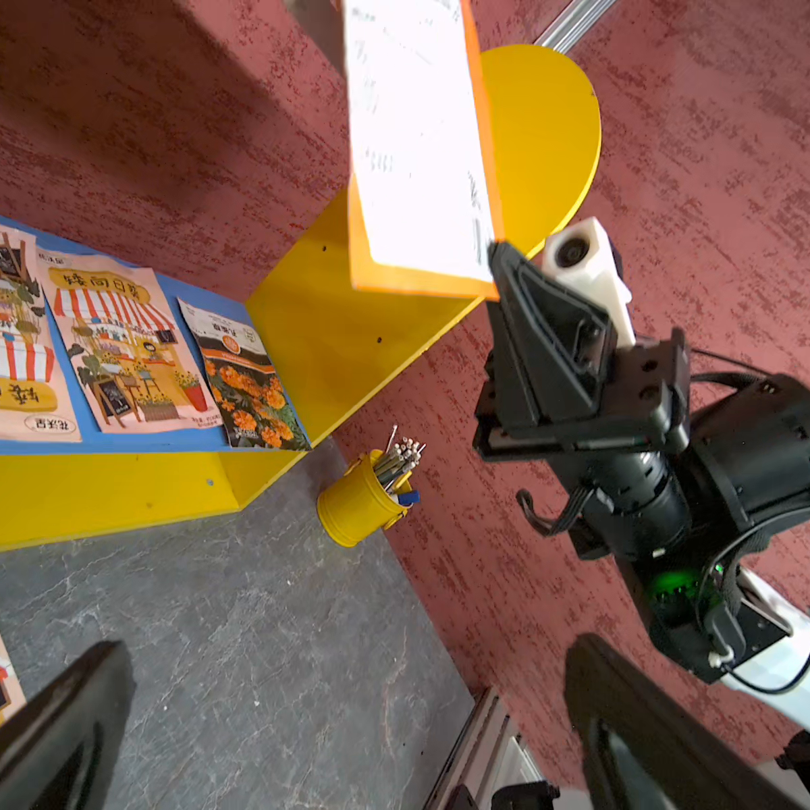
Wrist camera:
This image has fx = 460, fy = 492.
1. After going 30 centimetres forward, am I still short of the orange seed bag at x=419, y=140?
no
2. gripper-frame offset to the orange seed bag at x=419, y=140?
2.7 centimetres to the right / 9.3 centimetres up / 12.9 centimetres forward
